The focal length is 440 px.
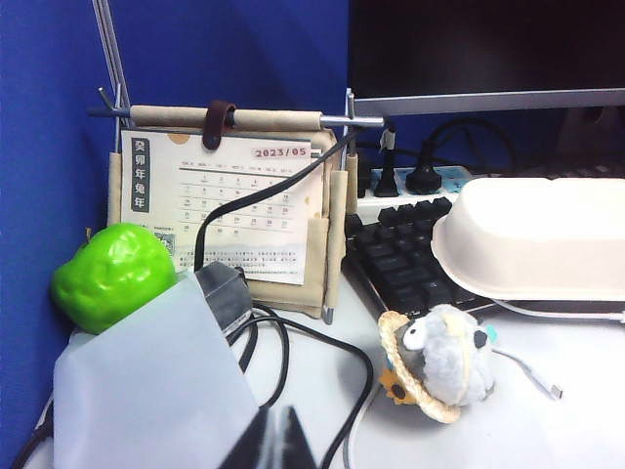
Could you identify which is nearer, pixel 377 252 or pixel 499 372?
pixel 499 372

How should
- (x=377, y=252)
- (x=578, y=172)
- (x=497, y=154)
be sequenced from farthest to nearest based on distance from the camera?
(x=497, y=154) → (x=578, y=172) → (x=377, y=252)

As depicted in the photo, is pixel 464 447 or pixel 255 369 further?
pixel 255 369

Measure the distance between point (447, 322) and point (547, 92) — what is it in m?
0.267

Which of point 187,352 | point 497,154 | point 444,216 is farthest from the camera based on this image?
point 497,154

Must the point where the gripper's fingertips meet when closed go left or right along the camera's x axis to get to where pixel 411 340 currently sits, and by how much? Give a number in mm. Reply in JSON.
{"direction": "right", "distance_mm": 63}

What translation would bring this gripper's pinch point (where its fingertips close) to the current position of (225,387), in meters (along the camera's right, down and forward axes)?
(-0.041, 0.042, 0.139)

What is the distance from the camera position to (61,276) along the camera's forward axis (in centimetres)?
30.4

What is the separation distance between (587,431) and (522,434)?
0.130ft

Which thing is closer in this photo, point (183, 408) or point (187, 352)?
point (183, 408)

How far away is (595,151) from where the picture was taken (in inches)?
20.92

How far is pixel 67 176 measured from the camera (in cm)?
35.6

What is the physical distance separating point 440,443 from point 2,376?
255 mm

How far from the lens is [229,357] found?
24.8 centimetres

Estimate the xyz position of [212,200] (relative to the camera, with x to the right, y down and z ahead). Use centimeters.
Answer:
(-8.7, -2.8, 35.7)

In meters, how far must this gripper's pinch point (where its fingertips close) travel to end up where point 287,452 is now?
0.016

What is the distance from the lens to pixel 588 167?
49.8 cm

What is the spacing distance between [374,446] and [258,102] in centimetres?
40.7

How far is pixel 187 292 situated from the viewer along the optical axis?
299 millimetres

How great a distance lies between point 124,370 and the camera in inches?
9.76

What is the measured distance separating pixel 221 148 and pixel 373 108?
5.53 inches

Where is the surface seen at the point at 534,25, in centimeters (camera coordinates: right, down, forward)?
(17.9, -17.6, 37.3)

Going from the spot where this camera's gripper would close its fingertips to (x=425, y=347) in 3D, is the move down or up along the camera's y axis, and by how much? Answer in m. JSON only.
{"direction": "down", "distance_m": 0.026}

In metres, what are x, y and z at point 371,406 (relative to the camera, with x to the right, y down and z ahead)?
(0.033, 0.110, 0.286)

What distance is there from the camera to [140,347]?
263 mm

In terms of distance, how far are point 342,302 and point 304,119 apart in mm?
153

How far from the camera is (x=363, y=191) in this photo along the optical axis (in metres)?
0.478
